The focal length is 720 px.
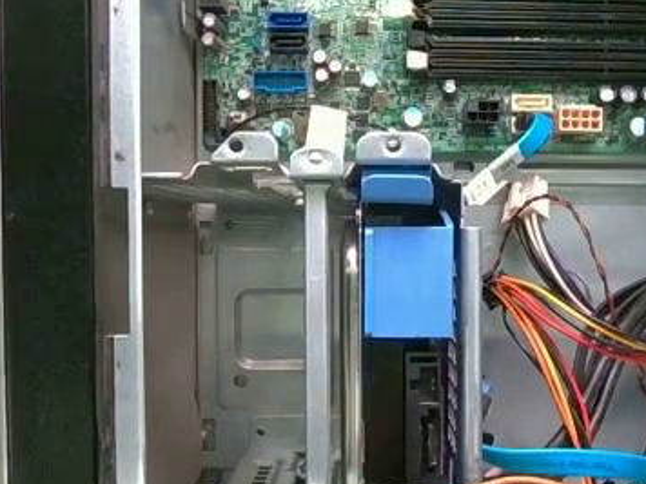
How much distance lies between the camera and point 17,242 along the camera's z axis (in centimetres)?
15.7

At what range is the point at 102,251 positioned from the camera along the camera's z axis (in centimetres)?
16.0

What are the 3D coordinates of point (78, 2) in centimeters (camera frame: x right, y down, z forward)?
(-5.1, -5.0, 15.7)

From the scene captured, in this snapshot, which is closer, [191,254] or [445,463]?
[445,463]

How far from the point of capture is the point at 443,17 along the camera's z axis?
30.1 centimetres

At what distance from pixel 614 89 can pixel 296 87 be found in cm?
13.7

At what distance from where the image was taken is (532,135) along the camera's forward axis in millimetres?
260

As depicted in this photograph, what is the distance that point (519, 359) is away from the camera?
321 millimetres

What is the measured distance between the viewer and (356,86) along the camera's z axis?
31.0 cm

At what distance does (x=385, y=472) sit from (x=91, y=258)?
0.085 meters

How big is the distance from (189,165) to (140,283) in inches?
5.86

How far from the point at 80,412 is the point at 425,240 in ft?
0.277

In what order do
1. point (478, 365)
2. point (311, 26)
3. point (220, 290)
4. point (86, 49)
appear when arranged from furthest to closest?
1. point (220, 290)
2. point (311, 26)
3. point (478, 365)
4. point (86, 49)

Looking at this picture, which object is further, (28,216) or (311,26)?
(311,26)

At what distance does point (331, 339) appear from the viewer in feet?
0.579

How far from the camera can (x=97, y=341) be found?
158mm

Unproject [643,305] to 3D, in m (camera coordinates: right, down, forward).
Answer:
(0.123, 0.025, 0.264)

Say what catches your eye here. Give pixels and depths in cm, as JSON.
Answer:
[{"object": "disk", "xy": [407, 336], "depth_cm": 16.9}]
